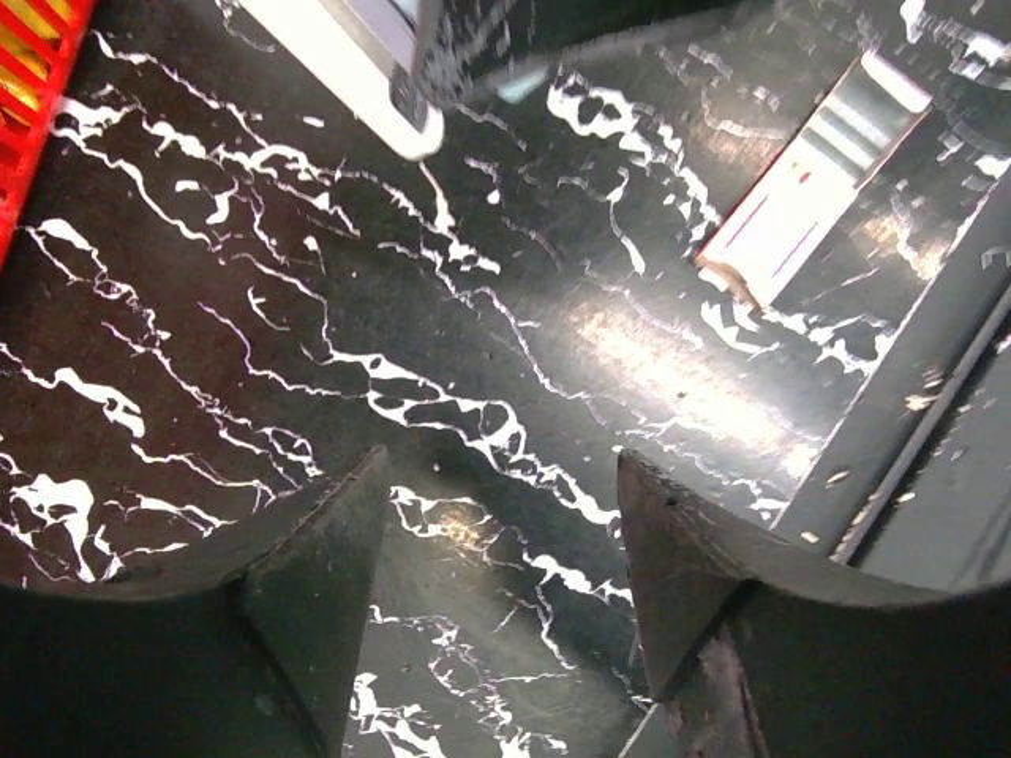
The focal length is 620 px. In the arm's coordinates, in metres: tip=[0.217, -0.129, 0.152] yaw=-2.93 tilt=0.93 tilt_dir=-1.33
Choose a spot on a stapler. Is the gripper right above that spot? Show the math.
Stapler: at (402, 62)
Going straight down, the gripper lands at: (511, 444)
Gap right in the picture ≈ -0.025 m
Gap up in the picture ≈ 0.094 m
Picture right, in the arm's axes = (cos(yaw), sin(yaw)) = (cos(-2.93), sin(-2.93)) = (-0.978, -0.210)
Picture up, in the arm's axes = (-sin(yaw), cos(yaw)) = (0.210, -0.978)
Move = gap right × picture right + gap up × picture up = -0.025 × (-0.978, -0.210) + 0.094 × (0.210, -0.978) = (0.044, -0.087) m
New position = tip + move = (0.217, -0.129) + (0.044, -0.087) = (0.261, -0.216) m
Length of the move = √(0.044² + (-0.087)²) = 0.097 m
Lined up (within 0.02 m)? 0.097 ≥ 0.02, so no
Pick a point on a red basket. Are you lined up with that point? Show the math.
Red basket: at (40, 62)
Going straight down, the gripper lands at: (511, 444)
Gap right in the picture ≈ -0.216 m
Gap up in the picture ≈ 0.169 m
Picture right, in the arm's axes = (cos(yaw), sin(yaw)) = (cos(-2.93), sin(-2.93)) = (-0.978, -0.210)
Picture up, in the arm's axes = (-sin(yaw), cos(yaw)) = (0.210, -0.978)
Move = gap right × picture right + gap up × picture up = -0.216 × (-0.978, -0.210) + 0.169 × (0.210, -0.978) = (0.247, -0.120) m
New position = tip + move = (0.217, -0.129) + (0.247, -0.120) = (0.464, -0.249) m
Length of the move = √(0.247² + (-0.120)²) = 0.275 m
Lined up (within 0.02 m)? 0.275 ≥ 0.02, so no
